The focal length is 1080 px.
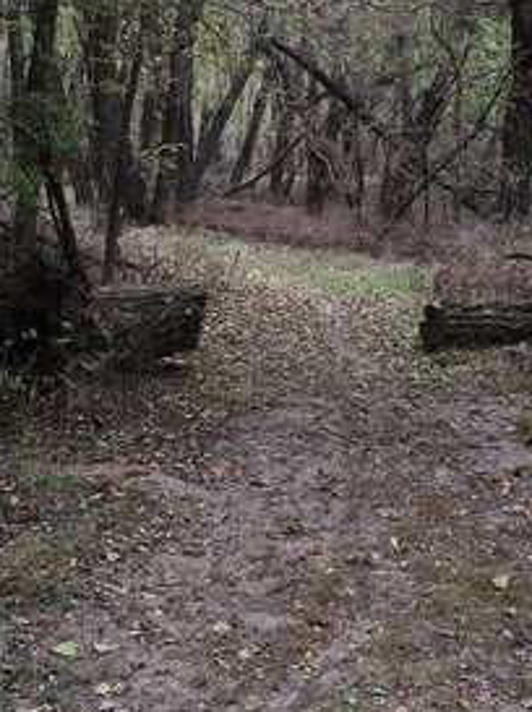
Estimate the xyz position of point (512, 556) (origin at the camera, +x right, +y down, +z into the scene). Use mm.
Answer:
(1265, 1024, 5553)

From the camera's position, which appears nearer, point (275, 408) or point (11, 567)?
point (11, 567)

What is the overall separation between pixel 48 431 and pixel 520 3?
34.3 feet

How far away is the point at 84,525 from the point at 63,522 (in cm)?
12

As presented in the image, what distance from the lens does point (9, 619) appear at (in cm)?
492

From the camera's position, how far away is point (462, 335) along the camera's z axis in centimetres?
960

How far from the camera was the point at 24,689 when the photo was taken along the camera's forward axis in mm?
4439

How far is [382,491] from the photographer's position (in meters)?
6.57

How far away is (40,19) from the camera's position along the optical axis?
7729mm

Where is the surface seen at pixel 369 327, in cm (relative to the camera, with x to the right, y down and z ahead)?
(107, -30, 1120)

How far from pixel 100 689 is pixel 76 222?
9933 millimetres

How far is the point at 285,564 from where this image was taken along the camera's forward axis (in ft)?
18.4

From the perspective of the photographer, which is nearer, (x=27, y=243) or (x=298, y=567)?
(x=298, y=567)

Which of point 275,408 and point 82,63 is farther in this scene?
point 82,63

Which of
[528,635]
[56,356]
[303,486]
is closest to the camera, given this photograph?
[528,635]

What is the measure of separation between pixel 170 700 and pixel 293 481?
247 cm

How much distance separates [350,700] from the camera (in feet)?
14.3

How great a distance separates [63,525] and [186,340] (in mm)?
3402

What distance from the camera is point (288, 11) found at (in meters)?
11.0

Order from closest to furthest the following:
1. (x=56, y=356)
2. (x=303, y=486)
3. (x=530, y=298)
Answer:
(x=303, y=486), (x=56, y=356), (x=530, y=298)

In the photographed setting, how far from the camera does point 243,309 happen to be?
11.7 metres

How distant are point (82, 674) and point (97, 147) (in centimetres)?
919

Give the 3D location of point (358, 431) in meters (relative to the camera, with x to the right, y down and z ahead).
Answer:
(0.66, 0.53, 7.71)
